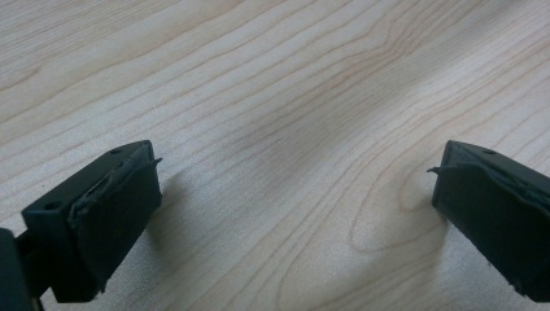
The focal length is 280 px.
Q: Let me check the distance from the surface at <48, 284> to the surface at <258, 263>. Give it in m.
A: 0.055 metres
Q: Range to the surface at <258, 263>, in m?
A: 0.093 metres
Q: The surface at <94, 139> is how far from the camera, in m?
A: 0.107 metres
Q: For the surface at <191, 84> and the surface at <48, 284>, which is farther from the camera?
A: The surface at <191, 84>
